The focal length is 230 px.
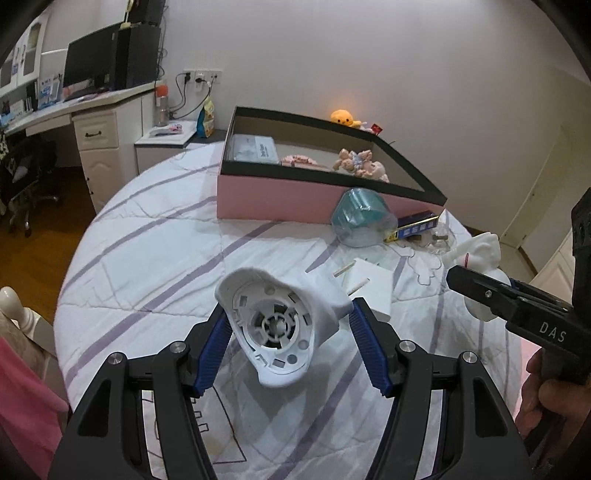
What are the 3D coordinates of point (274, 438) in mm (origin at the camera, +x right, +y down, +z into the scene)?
(-8, 105, 88)

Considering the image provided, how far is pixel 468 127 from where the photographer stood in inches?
48.21

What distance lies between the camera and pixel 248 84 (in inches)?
42.84

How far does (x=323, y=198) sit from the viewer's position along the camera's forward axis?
0.214m

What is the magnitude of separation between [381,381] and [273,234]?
161mm

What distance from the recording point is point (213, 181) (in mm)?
252

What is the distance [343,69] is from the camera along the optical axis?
1039 millimetres

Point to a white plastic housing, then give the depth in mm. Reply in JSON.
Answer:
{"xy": [281, 329], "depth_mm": 104}

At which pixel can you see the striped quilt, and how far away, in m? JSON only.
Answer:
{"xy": [148, 258], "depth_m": 0.153}

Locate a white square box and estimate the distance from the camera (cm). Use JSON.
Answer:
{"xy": [369, 288], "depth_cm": 16.0}

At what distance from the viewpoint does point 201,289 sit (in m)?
0.148

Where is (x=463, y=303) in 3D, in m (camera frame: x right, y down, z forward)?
(0.192, 0.068, 0.193)

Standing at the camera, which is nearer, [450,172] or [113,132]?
[113,132]

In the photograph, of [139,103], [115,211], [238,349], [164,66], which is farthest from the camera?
[164,66]

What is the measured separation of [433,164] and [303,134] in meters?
1.637

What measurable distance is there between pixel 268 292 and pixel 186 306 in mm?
70

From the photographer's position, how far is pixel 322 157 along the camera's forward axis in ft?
1.222

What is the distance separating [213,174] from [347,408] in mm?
273

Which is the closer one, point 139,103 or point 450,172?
point 139,103

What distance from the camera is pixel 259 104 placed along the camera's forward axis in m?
1.182
